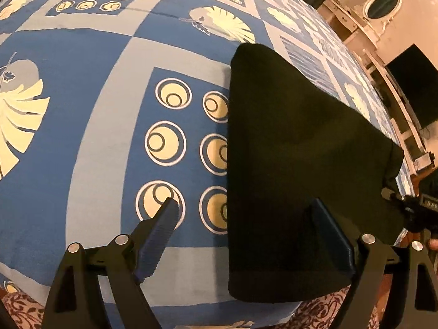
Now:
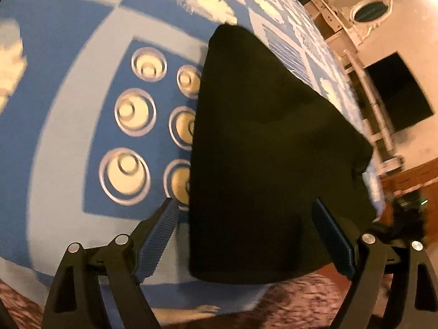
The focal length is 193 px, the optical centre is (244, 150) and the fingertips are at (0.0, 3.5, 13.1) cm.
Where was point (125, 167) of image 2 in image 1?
[160, 198]
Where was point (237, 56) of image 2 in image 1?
[260, 76]
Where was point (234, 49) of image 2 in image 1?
[257, 68]
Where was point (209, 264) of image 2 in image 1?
[242, 281]
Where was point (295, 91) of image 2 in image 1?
[321, 104]
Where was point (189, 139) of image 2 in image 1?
[222, 165]
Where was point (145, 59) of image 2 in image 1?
[168, 88]
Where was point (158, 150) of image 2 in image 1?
[191, 179]
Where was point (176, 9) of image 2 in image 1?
[192, 32]
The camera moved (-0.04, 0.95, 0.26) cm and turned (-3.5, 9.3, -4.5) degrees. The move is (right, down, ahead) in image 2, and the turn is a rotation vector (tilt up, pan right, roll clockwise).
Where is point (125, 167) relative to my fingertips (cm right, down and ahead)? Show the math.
Same point in image 1: (160, 198)
Lens distortion: too large to triangulate
Estimated depth ≈ 11.4 cm
Right of the camera ≈ -8.2 cm
Down from the camera ≈ 1.2 cm
From the fingertips = (right, down, depth) − fingertips = (-8.2, 1.2, 11.4) − (0.0, 3.5, 13.1) = (-8.2, -2.3, -1.7) cm
Between the fingers? no
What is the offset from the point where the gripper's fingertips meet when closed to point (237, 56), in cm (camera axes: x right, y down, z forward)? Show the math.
Same point in image 1: (260, 76)
Lens distortion: small
Corrected for the turn = (260, 76) rotated by (3.5, -9.3, 4.5) degrees = (235, 63)
Shift in y = 63 − 56 = 7 px, too small to triangulate
Estimated depth ≈ 18.5 cm
Right of the camera ≈ -0.7 cm
Down from the camera ≈ -9.8 cm
From the fingertips = (right, down, depth) − fingertips = (-0.7, -9.8, 18.5) − (0.0, 3.5, 13.1) = (-0.7, -13.3, 5.4) cm
Between the fingers? no
